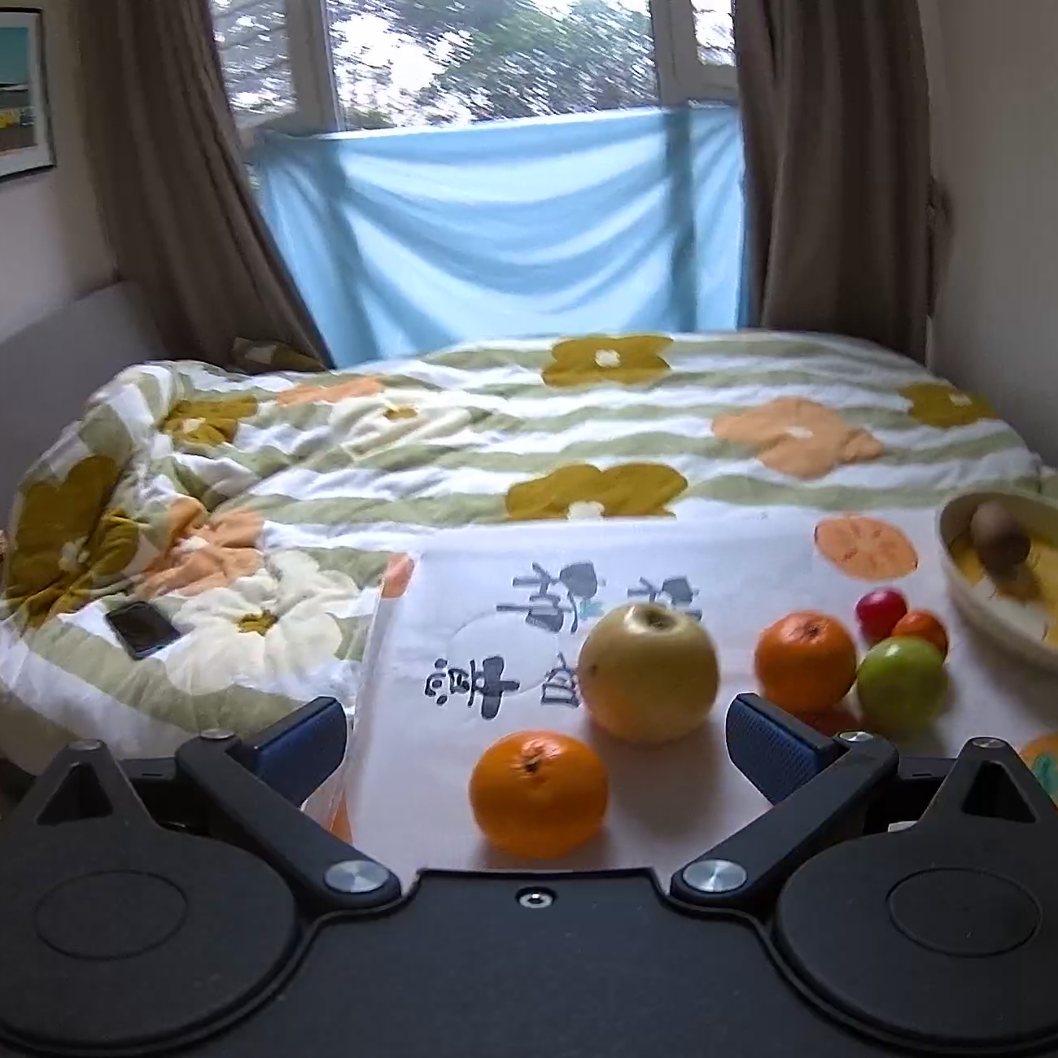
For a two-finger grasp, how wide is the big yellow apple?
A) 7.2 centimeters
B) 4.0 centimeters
A) 7.2 centimeters
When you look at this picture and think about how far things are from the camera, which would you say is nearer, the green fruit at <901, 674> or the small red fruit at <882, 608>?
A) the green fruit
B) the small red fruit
A) the green fruit
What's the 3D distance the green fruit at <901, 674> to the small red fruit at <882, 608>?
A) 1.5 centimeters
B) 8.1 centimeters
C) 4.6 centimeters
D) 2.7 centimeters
B) 8.1 centimeters
